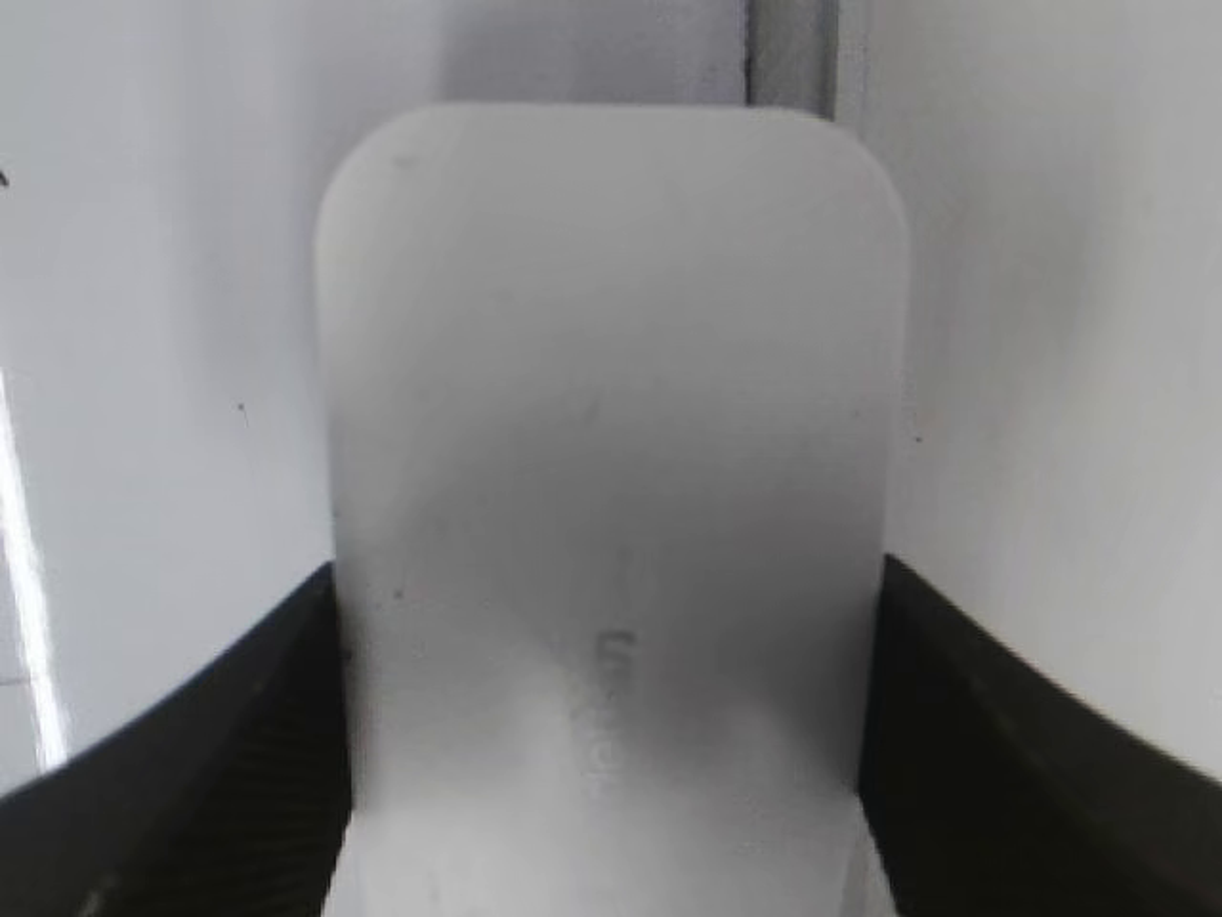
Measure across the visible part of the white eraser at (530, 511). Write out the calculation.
Physical size ≈ 6.0 cm
Edges: (335, 511), (883, 511)
Apparent size = 883 − 335 = 548 px
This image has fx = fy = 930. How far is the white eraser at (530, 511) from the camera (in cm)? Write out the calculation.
Distance from the camera = focal length × physical size / apparent size = 930 × 6.0 / 548 = 10.2 cm
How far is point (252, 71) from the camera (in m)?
0.14
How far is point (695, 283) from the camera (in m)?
0.10
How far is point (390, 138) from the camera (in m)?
0.09
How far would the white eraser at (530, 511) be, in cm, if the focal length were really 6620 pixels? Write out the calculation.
Distance from the camera = focal length × physical size / apparent size = 6620 × 6.0 / 548 = 72.5 cm
